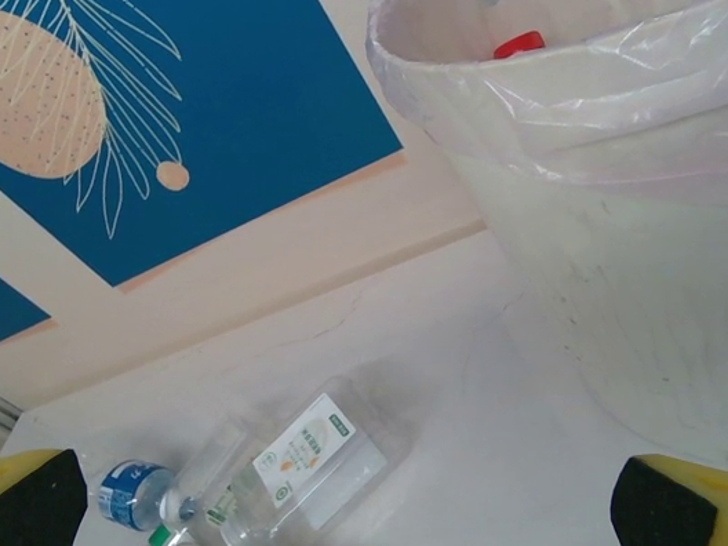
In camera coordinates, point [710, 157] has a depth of 16.6 centimeters.
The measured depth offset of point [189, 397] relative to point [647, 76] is 50.5 centimeters.
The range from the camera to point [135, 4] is 45.1 centimeters.
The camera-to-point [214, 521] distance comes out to 46.0 centimeters.
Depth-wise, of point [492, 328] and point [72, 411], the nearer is point [492, 328].
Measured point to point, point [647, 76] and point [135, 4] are 43.9 centimeters apart.
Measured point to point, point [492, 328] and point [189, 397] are 38.4 centimeters apart.
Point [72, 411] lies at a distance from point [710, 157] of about 85.6 centimeters.
